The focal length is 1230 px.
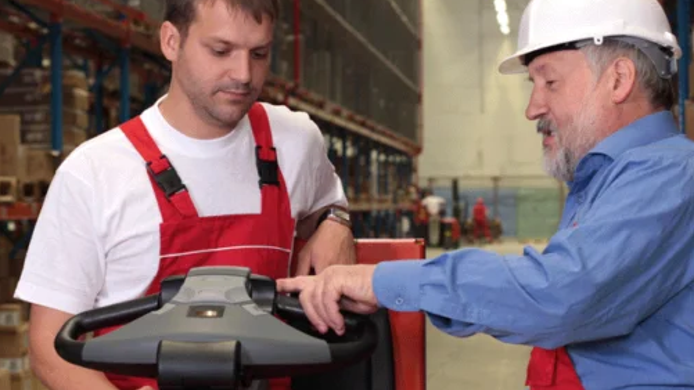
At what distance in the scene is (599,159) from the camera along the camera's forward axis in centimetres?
238

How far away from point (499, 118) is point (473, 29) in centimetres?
259

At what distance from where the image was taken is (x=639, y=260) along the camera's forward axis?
2168 millimetres

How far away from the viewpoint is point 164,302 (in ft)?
6.60

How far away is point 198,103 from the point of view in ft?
8.86

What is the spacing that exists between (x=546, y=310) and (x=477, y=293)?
0.12m

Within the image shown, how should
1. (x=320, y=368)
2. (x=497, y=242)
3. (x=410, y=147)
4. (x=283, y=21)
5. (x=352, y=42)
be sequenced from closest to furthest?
(x=320, y=368) < (x=283, y=21) < (x=352, y=42) < (x=410, y=147) < (x=497, y=242)

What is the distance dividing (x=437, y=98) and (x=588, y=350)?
108 feet

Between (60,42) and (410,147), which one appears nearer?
(60,42)

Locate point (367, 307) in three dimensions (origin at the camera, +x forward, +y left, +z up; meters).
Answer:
(2.21, -0.04, -0.20)

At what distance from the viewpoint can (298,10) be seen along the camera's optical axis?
50.2 feet

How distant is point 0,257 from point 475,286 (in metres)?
7.79

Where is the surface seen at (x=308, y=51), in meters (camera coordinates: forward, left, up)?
(16.35, 0.51, 1.89)

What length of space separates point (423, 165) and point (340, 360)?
33.5 metres

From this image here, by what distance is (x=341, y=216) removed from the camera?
3007 mm

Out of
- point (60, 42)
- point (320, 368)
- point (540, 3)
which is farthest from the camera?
point (60, 42)

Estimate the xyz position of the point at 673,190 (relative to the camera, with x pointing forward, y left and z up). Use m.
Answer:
(2.21, -0.58, 0.01)

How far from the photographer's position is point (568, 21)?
8.00 feet

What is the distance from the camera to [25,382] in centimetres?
878

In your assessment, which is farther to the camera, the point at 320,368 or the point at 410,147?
the point at 410,147

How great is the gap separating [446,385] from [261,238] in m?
7.19

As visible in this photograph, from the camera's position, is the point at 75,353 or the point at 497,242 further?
the point at 497,242

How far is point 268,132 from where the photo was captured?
286 centimetres
